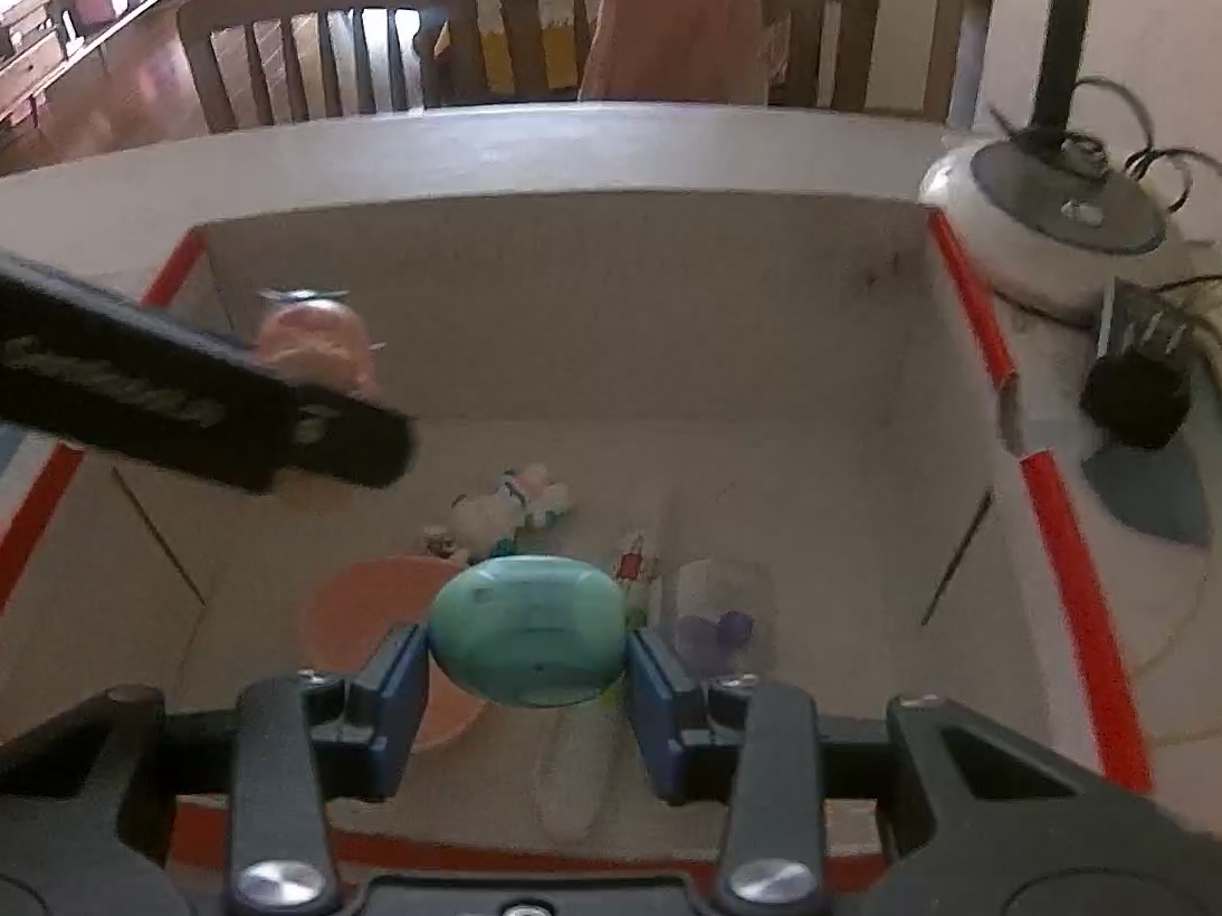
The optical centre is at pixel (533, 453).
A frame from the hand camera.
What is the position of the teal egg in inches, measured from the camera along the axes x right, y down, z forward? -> (-0.1, 1.1, 4.9)
